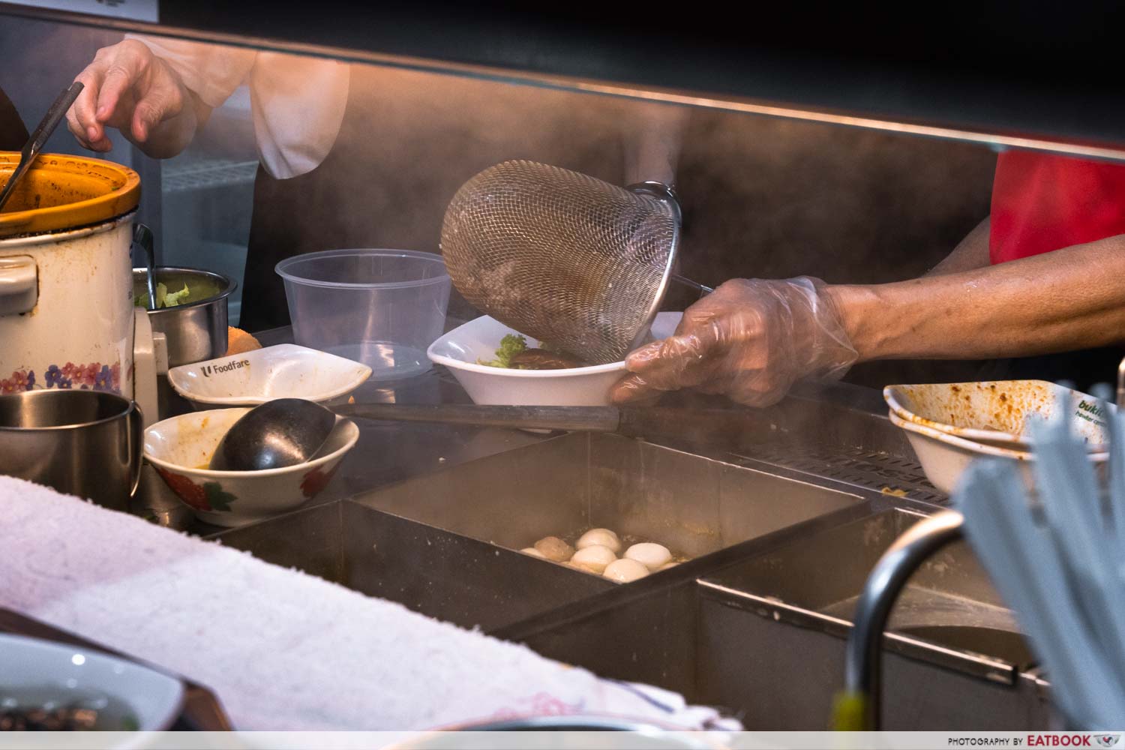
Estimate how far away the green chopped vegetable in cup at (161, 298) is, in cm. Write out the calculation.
Edges: (135, 299), (190, 291)
Real size ≈ 4.9 cm
Size in pixels = √((190 − 135)² + (299 − 291)²) = 56 px
Focal length ≈ 2750 px
Depth = focal length × real size / size in pixels = 2750 × 4.9 / 56 = 240.6 cm
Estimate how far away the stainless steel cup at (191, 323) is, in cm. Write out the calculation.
Edges: (133, 285), (236, 285)
Real size ≈ 8.7 cm
Size in pixels = 236 − 133 = 103 px
Depth = focal length × real size / size in pixels = 2750 × 8.7 / 103 = 232.3 cm
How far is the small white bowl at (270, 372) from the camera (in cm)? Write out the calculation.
Edges: (167, 378), (372, 372)
Real size ≈ 17.3 cm
Size in pixels = √((372 − 167)² + (378 − 372)²) = 205 px
Depth = focal length × real size / size in pixels = 2750 × 17.3 / 205 = 232.1 cm
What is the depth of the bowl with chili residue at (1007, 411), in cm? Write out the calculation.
Edges: (890, 409), (1101, 411)
Real size ≈ 17.2 cm
Size in pixels = √((1101 − 890)² + (411 − 409)²) = 211 px
Depth = focal length × real size / size in pixels = 2750 × 17.2 / 211 = 224.2 cm
